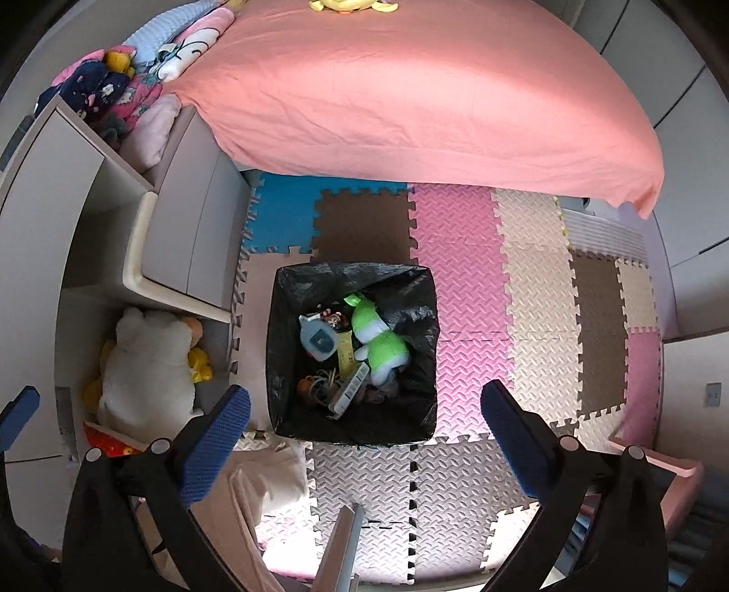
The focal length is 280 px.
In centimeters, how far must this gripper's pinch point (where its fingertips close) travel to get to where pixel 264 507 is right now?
43.8

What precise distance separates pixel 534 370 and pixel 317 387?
0.62 metres

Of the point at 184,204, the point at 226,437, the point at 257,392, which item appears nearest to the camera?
the point at 226,437

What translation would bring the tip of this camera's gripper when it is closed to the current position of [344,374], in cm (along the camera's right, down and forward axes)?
(-4.7, 12.8, 54.2)

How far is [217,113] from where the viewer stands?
502 mm

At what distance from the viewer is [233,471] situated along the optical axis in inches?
14.24

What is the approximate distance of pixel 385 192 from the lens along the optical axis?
83.5 cm

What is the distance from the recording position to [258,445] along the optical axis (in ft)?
2.25

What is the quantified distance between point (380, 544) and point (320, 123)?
1177 millimetres

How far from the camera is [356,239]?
81.1 centimetres

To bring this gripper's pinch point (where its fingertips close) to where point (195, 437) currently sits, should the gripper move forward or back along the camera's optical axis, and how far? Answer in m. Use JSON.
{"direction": "back", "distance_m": 0.060}

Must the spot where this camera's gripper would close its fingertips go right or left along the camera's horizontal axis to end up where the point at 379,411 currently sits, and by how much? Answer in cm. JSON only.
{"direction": "right", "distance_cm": 3.7}

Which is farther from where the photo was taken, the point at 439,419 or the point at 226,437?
the point at 439,419

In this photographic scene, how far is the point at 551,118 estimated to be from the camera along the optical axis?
465 millimetres

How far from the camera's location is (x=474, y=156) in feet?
2.15

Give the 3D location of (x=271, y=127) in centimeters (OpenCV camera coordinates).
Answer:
(-23.2, -45.3, 57.3)

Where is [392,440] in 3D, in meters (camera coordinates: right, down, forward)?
(0.055, 0.253, 0.487)

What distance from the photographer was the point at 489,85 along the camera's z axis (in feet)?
1.43

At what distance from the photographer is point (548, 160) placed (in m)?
0.60

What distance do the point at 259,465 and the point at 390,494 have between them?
40.7 cm

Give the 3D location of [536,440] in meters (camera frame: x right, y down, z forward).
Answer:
(0.053, 0.041, 0.066)

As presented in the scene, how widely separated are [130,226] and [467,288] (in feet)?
2.77

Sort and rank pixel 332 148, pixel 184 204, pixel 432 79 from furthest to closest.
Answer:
pixel 332 148, pixel 184 204, pixel 432 79

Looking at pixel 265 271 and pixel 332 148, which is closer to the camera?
pixel 332 148

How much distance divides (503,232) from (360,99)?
0.58 metres

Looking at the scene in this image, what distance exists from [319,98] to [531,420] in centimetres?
68.5
